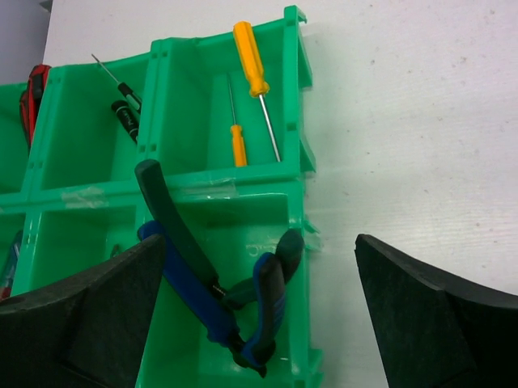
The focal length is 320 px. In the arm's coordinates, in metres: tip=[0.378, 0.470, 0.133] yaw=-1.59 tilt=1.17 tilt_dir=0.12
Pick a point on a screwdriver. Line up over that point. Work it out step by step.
Screwdriver: at (244, 34)
Where the gripper would land: (269, 250)
Error right in the image ≈ -0.035 m
Error up in the image ≈ 0.198 m
Image right, in the arm's axes = (cos(yaw), sin(yaw)) = (cos(-1.59), sin(-1.59)) = (-0.019, -1.000)
Image up, in the arm's axes = (-sin(yaw), cos(yaw)) = (1.000, -0.019)
Move = error right · image right + error up · image up = -0.035 · (-0.019, -1.000) + 0.198 · (1.000, -0.019) = (0.199, 0.031) m
Goal = tip + move = (0.378, 0.470) + (0.199, 0.031) = (0.577, 0.501) m
Distance to move = √(0.199² + 0.031²) = 0.201 m
Lined up already (within 0.02 m)? 0.201 ≥ 0.02, so no
